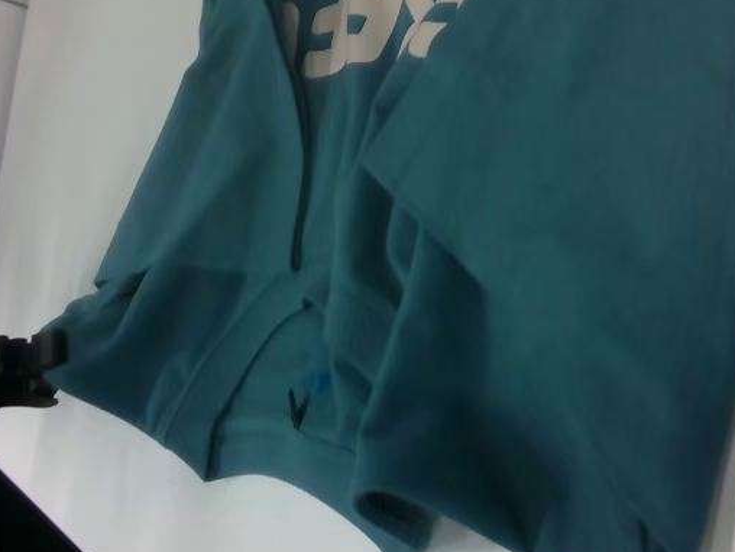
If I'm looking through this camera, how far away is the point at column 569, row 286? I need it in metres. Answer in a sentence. In this image, the depth of the point at column 569, row 286 is roughly 0.286 m.
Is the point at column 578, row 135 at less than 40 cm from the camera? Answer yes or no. yes
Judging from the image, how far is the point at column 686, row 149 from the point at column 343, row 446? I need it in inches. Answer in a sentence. A straight line from the point at column 686, row 149 to the point at column 343, row 446 would be 7.2 in long.
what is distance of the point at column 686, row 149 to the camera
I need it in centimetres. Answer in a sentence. Looking through the camera, the point at column 686, row 149 is about 26.2 cm away.
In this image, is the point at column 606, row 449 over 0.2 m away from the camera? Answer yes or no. yes
